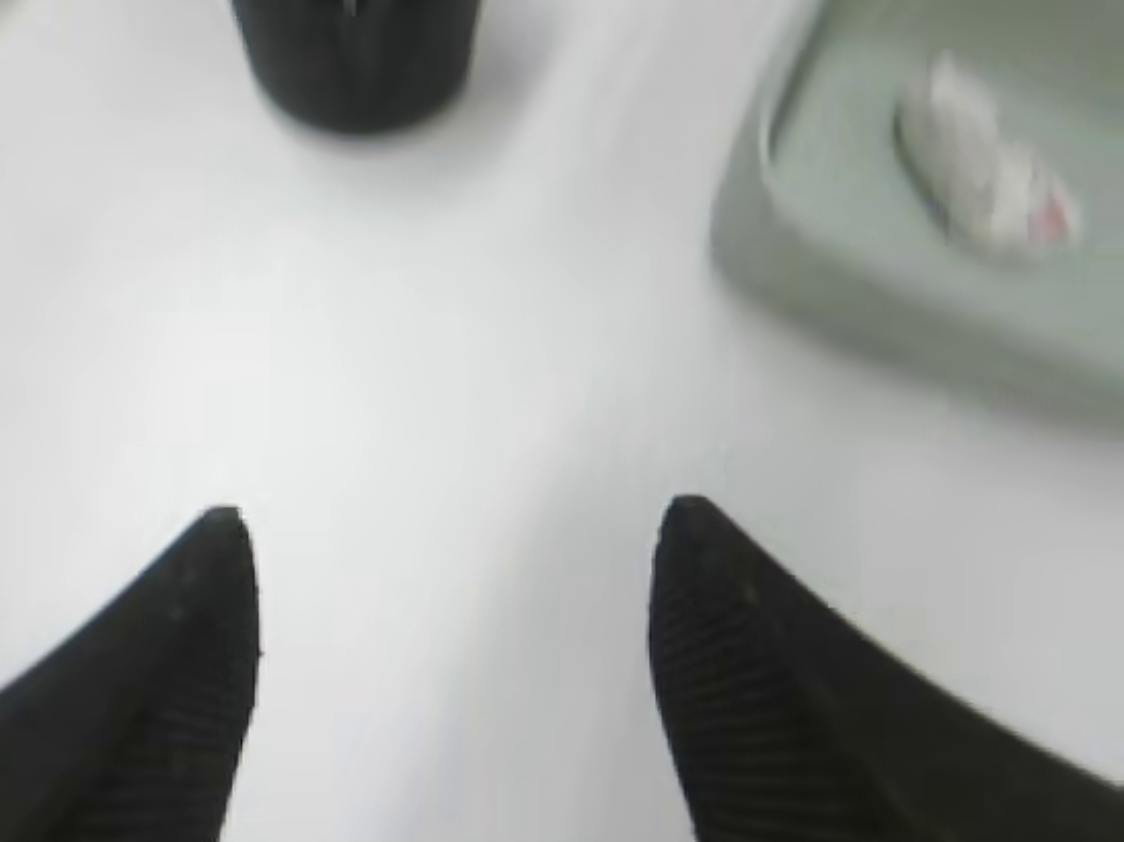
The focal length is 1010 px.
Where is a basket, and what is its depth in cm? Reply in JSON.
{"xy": [837, 265], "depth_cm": 25.9}
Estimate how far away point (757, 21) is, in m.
0.351
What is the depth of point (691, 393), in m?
0.328
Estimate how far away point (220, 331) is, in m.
0.320
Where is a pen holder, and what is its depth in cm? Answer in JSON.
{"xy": [354, 11], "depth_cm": 26.6}
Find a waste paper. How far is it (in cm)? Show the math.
Location: (981, 169)
Opposite edges: (909, 88), (1042, 253)
Size in pixels = sqrt((1042 - 909)^2 + (253 - 88)^2) = 212 px
Actual size: about 7.1 cm
Depth = focal length * actual size / size in pixels = 1010 * 7.1 / 212 = 33.8 cm
